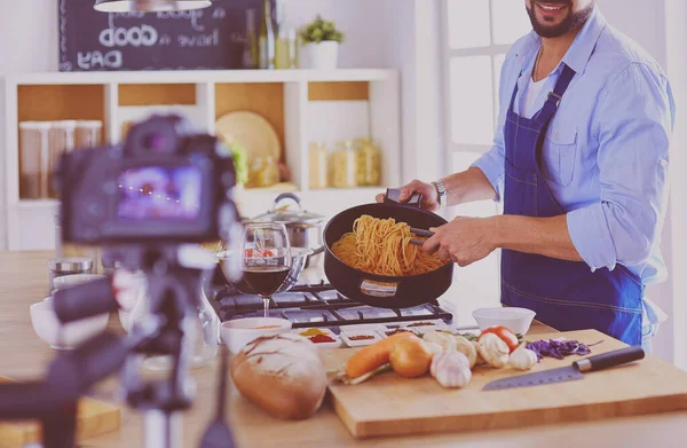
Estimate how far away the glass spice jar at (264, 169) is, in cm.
478.5
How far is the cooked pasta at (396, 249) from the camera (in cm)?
210.5
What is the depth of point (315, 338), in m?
1.764
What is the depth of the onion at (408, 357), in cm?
144.1
